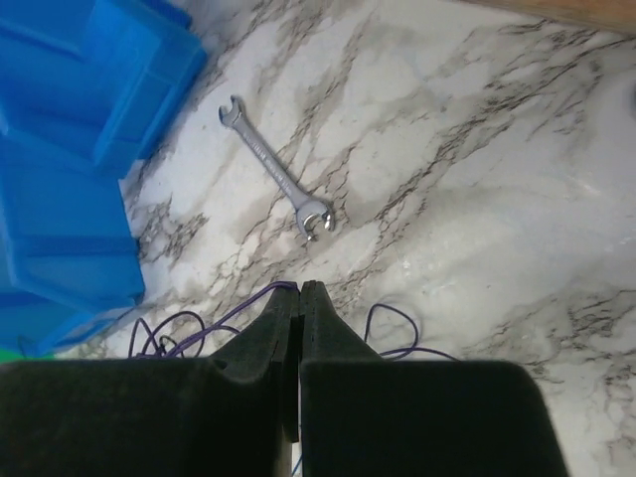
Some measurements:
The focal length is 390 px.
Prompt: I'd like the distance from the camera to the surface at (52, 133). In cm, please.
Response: 33.3 cm.

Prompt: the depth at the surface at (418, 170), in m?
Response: 0.239 m.

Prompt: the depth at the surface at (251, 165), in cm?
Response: 31.4 cm.

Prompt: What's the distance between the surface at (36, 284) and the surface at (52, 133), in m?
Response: 0.130 m.

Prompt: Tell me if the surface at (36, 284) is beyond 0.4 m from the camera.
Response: No.

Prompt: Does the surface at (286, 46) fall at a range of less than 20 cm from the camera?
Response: No.

